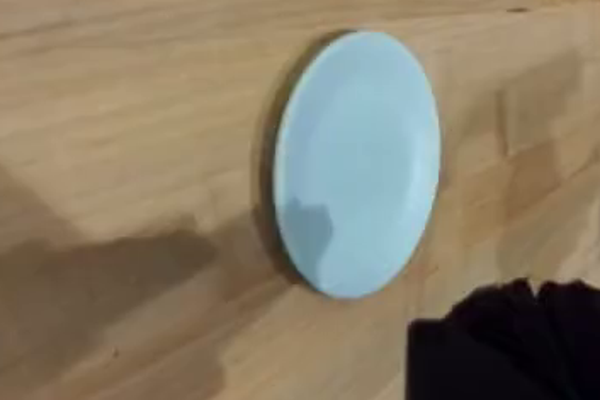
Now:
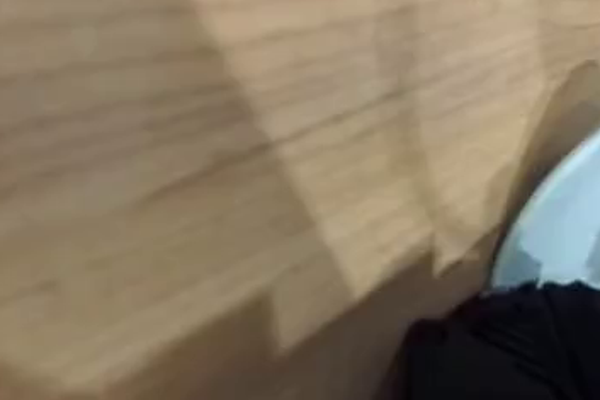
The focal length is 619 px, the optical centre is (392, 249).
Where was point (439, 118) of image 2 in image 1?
[131, 47]
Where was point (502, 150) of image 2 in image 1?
[240, 82]
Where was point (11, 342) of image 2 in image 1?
out of view
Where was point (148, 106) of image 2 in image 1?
out of view
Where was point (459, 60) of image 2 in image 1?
[140, 5]
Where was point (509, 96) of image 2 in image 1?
[228, 38]
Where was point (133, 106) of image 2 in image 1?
out of view
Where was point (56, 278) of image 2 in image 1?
out of view
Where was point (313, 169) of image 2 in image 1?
out of view
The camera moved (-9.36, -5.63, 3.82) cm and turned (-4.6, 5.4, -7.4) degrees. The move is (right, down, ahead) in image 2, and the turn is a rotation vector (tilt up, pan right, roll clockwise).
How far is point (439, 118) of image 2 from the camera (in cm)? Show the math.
Same point in image 1: (131, 47)
Lens distortion: small
Without the rotation = (131, 47) rotated by (4.6, -5.4, 7.4) degrees = (84, -59)
Parallax in x = 84 - 439 = -355 px
Pixels from centre = 84 - 392 = -308 px
Depth = (focal length × move right - pixels from centre × move ahead) / parallax = (619 × (-9.36) - (-308) × 3.82) / (-355) = (-5793.84 - (-1176.56)) / (-355) = -4617.28 / (-355) = 13.0 cm
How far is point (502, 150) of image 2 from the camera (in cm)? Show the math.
Same point in image 1: (240, 82)
Lens distortion: small
Without the rotation = (240, 82) rotated by (4.6, -5.4, 7.4) degrees = (199, -1)
Parallax in x = 199 - 502 = -303 px
Pixels from centre = 199 - 392 = -193 px
Depth = (focal length × move right - pixels from centre × move ahead) / parallax = (619 × (-9.36) - (-193) × 3.82) / (-303) = (-5793.84 - (-737.26)) / (-303) = -5056.58 / (-303) = 16.7 cm
